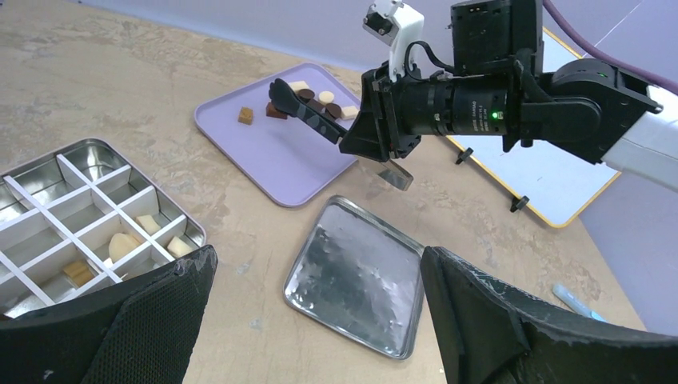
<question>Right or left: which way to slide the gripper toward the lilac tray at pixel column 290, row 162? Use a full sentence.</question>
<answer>In the photo, the lilac tray is found to the left of the gripper.</answer>
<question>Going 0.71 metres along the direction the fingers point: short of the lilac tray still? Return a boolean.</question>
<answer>False</answer>
